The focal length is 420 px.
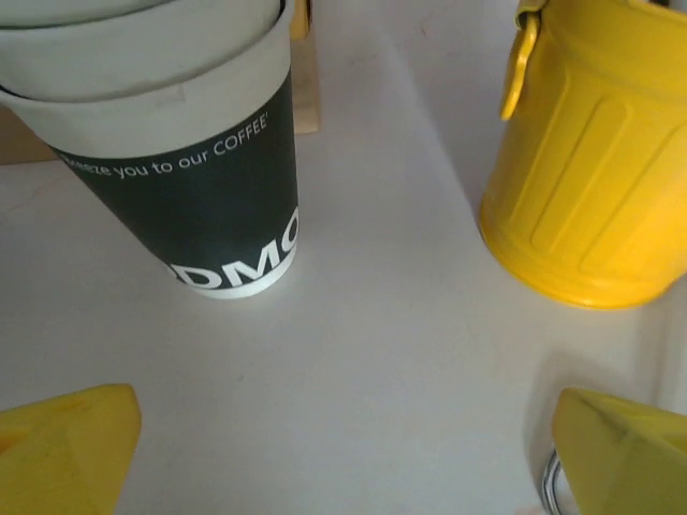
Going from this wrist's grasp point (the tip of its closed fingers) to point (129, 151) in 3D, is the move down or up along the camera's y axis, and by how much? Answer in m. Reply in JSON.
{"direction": "up", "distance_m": 0.061}

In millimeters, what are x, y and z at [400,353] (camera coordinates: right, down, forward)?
(24, 39, 170)

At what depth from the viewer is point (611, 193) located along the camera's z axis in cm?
13.4

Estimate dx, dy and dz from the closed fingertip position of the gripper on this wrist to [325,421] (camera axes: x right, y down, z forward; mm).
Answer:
(-7, 27, 62)

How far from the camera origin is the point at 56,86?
0.092 meters

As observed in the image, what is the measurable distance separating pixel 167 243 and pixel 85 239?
96 mm

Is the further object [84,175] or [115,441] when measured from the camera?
[84,175]

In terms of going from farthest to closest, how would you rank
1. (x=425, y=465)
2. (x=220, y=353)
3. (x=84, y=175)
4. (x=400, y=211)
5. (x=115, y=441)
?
1. (x=400, y=211)
2. (x=220, y=353)
3. (x=425, y=465)
4. (x=84, y=175)
5. (x=115, y=441)

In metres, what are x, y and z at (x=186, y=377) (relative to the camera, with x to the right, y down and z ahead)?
(-0.062, 0.048, 0.169)

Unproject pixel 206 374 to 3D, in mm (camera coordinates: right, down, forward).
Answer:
(-54, 47, 169)

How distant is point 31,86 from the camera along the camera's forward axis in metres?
0.093

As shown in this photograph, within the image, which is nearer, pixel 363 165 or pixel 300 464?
pixel 300 464

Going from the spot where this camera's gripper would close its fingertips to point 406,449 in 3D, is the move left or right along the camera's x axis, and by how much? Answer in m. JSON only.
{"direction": "right", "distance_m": 0.022}

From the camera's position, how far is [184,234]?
143mm

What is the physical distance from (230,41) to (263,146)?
0.116 feet

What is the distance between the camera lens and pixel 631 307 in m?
0.176

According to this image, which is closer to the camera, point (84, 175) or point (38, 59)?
point (38, 59)

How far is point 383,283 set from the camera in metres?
0.190

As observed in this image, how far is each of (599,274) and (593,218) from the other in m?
0.029

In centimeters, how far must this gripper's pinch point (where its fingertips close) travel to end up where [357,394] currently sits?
7.0

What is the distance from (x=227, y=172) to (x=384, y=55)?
224mm

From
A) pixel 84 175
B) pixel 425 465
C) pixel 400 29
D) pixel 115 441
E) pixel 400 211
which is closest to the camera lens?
pixel 115 441

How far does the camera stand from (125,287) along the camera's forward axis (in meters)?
0.196

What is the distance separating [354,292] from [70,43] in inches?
5.28

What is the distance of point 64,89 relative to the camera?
0.092 metres

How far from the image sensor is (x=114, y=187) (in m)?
0.122

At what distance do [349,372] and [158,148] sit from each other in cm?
10.7
